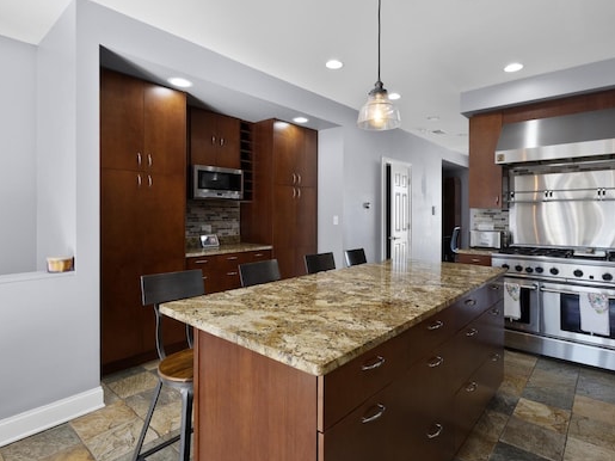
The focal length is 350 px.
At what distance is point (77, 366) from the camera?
249 centimetres

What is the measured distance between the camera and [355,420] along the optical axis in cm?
109

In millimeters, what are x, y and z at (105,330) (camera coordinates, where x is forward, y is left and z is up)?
(2969, 1601, -794)

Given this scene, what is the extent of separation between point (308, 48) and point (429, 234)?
4.59 metres

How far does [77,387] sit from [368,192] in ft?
12.6

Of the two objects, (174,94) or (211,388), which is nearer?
(211,388)

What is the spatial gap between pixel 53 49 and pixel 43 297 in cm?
188

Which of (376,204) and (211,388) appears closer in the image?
(211,388)

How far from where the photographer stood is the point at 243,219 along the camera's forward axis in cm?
474

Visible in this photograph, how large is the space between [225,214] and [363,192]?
6.25 feet

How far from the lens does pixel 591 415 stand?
87.2 inches

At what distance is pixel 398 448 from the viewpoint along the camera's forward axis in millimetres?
1303

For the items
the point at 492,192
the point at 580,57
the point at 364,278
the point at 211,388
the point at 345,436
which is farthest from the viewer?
the point at 492,192

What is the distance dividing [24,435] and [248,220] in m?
2.89

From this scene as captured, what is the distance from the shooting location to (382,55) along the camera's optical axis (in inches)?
120

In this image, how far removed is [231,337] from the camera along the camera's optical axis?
1199 mm

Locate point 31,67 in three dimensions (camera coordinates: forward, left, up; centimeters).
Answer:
(312, 231, 138)

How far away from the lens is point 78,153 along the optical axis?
2.48 m

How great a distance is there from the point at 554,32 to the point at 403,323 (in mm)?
2772

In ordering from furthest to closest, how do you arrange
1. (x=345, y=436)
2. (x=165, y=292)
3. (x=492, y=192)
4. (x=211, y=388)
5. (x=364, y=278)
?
1. (x=492, y=192)
2. (x=364, y=278)
3. (x=165, y=292)
4. (x=211, y=388)
5. (x=345, y=436)

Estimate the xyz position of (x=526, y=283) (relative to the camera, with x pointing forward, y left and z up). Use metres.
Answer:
(3.21, -2.10, -0.51)

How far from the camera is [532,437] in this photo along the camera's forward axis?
2.01 meters

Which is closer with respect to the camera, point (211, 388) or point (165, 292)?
point (211, 388)
